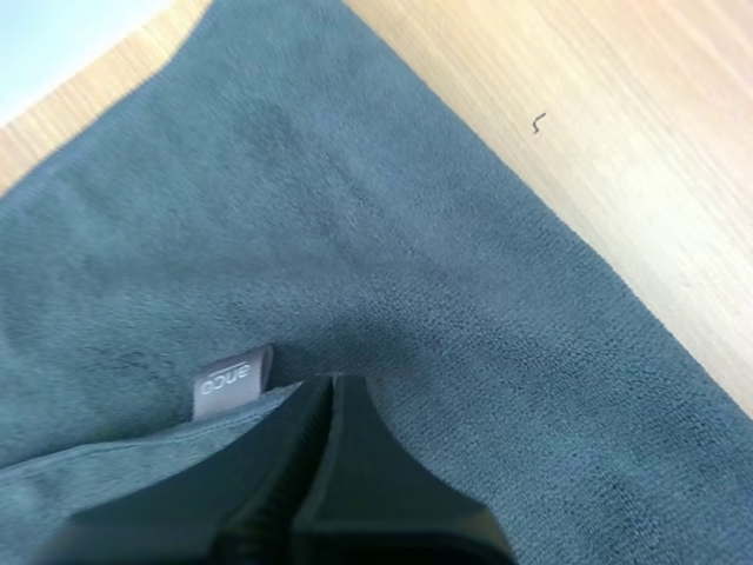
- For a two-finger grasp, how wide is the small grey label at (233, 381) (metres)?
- ~0.018 metres
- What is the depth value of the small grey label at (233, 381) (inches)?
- ~6.7 inches
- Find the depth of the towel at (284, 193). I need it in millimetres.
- ~187 millimetres
